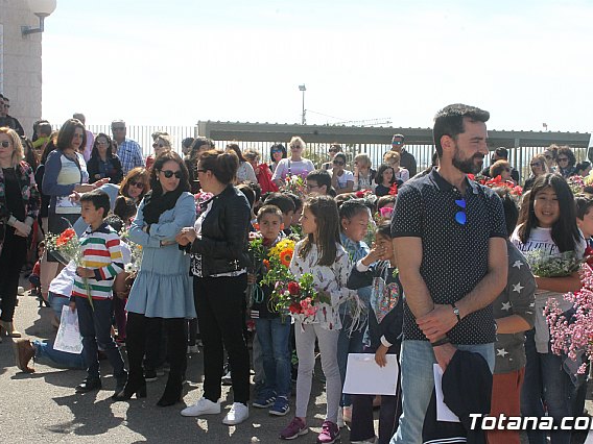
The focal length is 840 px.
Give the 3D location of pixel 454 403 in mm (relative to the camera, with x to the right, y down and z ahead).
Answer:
(711, 819, 3777)

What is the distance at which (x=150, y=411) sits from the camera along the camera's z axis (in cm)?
695

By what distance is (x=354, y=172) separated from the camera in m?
14.5

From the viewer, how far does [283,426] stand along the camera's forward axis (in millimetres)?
6589

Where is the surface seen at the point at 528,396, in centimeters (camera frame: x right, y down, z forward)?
(151, 113, 545)

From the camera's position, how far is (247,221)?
21.8 ft

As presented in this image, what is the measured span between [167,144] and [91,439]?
5774mm

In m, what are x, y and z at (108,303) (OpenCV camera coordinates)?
(-1.68, 0.73, 7.47)

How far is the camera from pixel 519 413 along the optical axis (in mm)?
4956

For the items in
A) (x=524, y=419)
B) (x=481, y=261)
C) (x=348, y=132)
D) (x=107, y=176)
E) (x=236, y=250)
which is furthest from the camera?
(x=348, y=132)

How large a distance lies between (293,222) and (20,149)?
126 inches

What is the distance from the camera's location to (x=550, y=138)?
34427 mm

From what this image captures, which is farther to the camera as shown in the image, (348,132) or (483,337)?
(348,132)

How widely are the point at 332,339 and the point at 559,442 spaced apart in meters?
1.75

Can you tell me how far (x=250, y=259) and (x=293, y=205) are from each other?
1204 millimetres

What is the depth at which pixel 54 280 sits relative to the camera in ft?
27.8

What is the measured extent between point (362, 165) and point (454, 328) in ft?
32.6

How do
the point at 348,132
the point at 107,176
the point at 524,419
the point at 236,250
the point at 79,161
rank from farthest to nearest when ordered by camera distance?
the point at 348,132
the point at 107,176
the point at 79,161
the point at 236,250
the point at 524,419

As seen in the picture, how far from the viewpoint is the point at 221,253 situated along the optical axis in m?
6.45

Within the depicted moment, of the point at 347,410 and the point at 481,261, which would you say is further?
the point at 347,410

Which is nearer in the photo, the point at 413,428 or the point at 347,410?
the point at 413,428

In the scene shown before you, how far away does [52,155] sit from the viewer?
9.78 meters

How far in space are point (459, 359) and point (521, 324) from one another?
1192 mm
